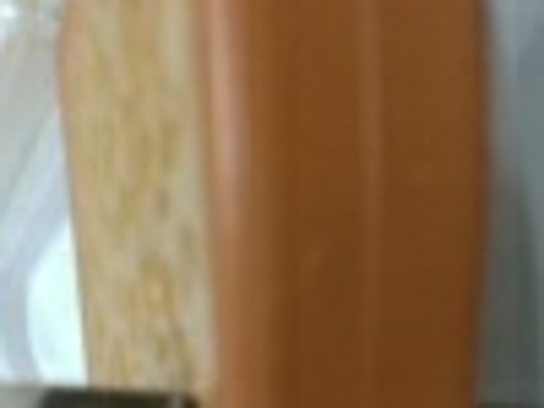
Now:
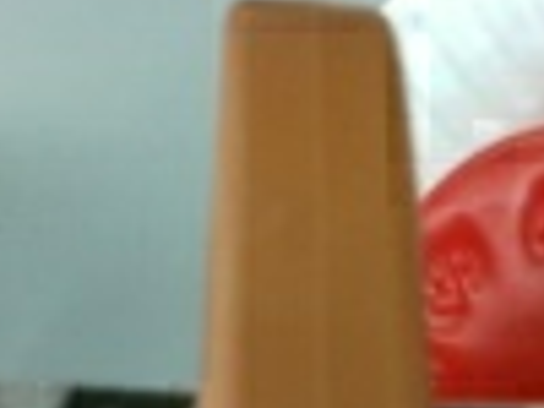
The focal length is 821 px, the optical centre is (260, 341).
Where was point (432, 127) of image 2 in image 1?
out of view
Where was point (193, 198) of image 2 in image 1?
out of view
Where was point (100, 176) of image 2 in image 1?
out of view
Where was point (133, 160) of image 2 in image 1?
out of view
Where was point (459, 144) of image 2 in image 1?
out of view
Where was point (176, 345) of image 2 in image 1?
out of view
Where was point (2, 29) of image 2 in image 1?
out of view
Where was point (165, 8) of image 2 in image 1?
out of view
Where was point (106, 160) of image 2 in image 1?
out of view
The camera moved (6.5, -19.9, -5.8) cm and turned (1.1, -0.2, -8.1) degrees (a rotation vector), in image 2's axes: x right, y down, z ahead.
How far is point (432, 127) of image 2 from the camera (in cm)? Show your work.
In image 1: out of view, so can't triangulate
Depth ~ 14.6 cm
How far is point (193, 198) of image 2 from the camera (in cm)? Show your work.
In image 1: out of view, so can't triangulate
Depth ~ 23.2 cm
